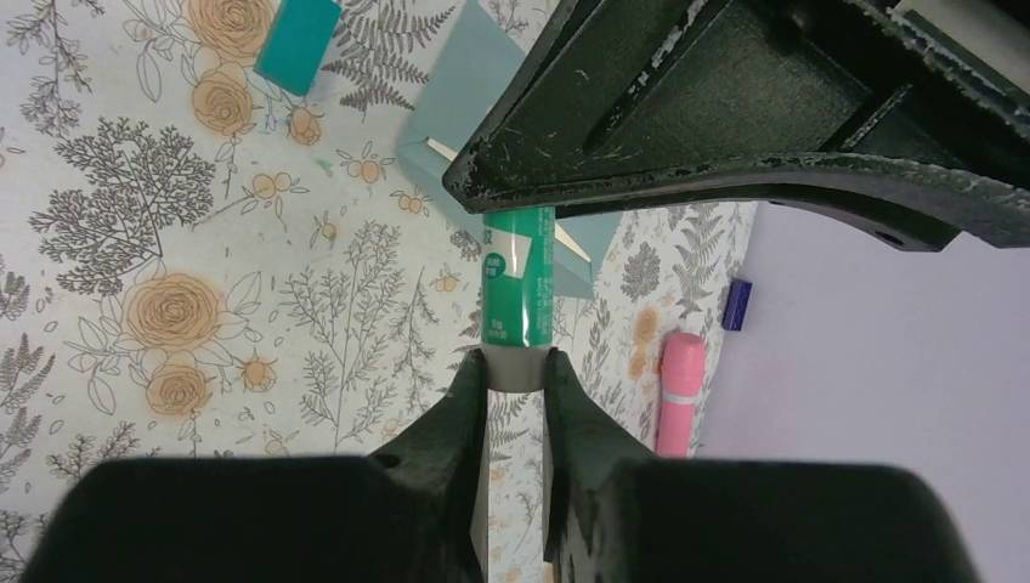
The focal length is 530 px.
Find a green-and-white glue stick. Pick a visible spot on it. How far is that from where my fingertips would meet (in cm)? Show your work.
Where the fingertips would meet: at (517, 362), depth ≈ 14.9 cm
Green-and-white glue stick: at (516, 230), depth ≈ 13.2 cm
Forward = object depth - fingertip depth = 13.2 - 14.9 = -1.7 cm
Right of the fingertips ≈ 0.0 cm
Down from the fingertips ≈ -3.5 cm
Total distance = √(forward² + right² + down²) = √((-1.7)² + 0.0² + (-3.5)²) = 3.9 cm
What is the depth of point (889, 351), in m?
0.542
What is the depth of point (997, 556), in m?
0.471
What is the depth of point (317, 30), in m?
0.265
